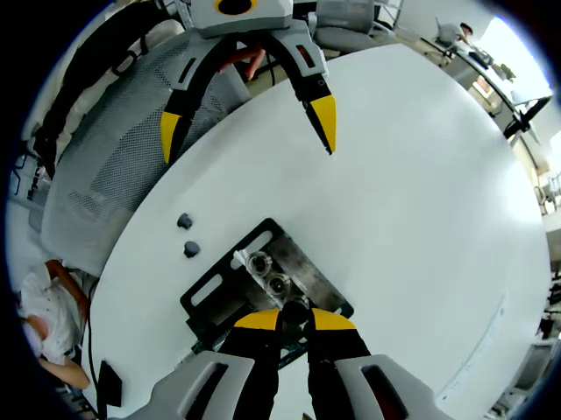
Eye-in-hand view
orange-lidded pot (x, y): not found
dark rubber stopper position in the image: (295,311)
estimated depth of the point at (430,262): 18.1 centimetres
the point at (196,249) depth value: 19.1 centimetres
